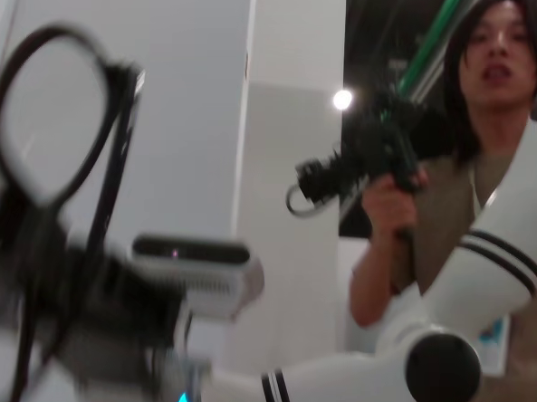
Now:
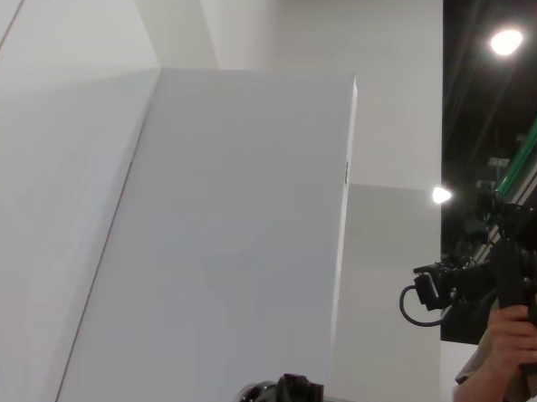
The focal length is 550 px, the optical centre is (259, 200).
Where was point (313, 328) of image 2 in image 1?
[214, 226]
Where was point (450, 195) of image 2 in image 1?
[351, 100]
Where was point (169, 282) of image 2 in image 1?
[57, 186]
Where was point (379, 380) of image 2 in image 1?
[283, 274]
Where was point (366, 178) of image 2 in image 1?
[270, 78]
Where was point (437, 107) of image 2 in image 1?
[341, 3]
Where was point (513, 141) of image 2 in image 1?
[412, 43]
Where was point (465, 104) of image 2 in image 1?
[368, 3]
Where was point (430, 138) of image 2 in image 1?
[333, 36]
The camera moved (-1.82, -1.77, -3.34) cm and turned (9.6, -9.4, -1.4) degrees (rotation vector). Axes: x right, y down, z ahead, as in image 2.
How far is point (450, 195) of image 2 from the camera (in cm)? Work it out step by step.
Same point in image 1: (351, 100)
Lens distortion: small
Corrected for the turn = (351, 100) rotated by (-9.6, 9.4, 1.4) degrees = (447, 195)
Disparity in x = 447 − 450 = -3 px, too small to triangulate
Depth ≈ 512.8 cm
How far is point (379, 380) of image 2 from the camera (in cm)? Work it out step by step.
Same point in image 1: (283, 274)
Lens distortion: small
Corrected for the turn = (283, 274) rotated by (-9.6, 9.4, 1.4) degrees = (375, 376)
Disparity in x = 375 − 379 = -4 px, too small to triangulate
Depth ≈ 171.3 cm
